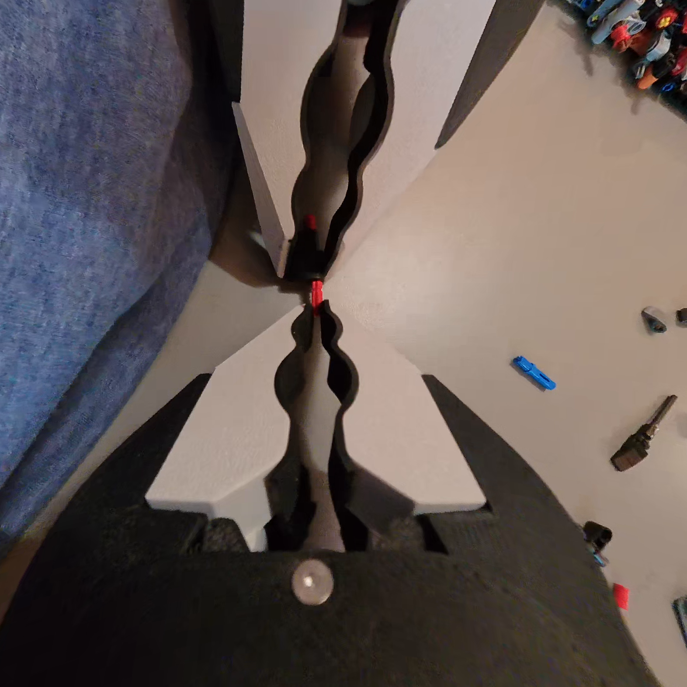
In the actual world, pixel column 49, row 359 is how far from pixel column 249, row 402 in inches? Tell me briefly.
My estimate is 1.8 inches.
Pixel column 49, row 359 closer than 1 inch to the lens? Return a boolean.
False
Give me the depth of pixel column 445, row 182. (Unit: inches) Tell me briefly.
About 7.4 inches from the camera.
